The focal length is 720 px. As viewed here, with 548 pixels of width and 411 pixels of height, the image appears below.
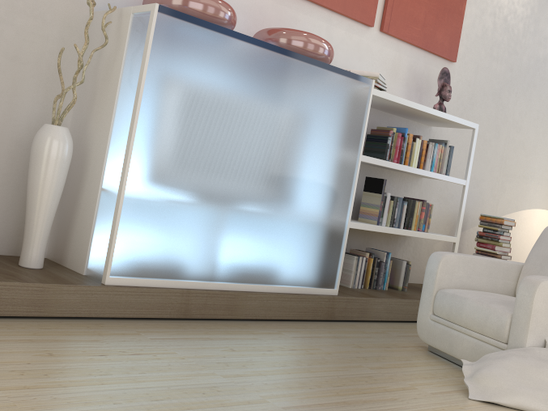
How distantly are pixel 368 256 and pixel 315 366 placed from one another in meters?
2.00

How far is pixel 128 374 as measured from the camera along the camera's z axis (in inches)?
105

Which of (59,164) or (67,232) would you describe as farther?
(67,232)

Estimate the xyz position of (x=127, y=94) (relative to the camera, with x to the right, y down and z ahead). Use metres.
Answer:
(-0.73, -0.56, 3.56)

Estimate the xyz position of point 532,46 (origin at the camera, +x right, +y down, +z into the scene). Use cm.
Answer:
(254, -156, 703)

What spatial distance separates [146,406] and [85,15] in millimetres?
2403

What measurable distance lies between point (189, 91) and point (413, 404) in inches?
72.5

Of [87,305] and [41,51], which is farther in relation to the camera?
[41,51]

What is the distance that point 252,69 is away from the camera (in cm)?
390

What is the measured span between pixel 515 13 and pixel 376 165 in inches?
98.1

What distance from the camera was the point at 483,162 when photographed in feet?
22.1

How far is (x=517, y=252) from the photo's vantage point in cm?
734

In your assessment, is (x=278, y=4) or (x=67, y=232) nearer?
(x=67, y=232)

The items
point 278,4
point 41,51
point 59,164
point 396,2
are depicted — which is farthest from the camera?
point 396,2

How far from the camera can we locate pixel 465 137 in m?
6.49

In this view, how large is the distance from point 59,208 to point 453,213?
3.81 metres

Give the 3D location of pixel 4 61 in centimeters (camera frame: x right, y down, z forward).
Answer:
(-140, -75, 368)

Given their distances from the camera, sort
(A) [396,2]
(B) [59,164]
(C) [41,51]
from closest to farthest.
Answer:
1. (B) [59,164]
2. (C) [41,51]
3. (A) [396,2]

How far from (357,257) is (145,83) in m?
2.27

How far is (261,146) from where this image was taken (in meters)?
4.02

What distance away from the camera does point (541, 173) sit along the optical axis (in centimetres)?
746

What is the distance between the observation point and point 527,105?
711 centimetres

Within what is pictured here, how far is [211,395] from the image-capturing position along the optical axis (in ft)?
8.57
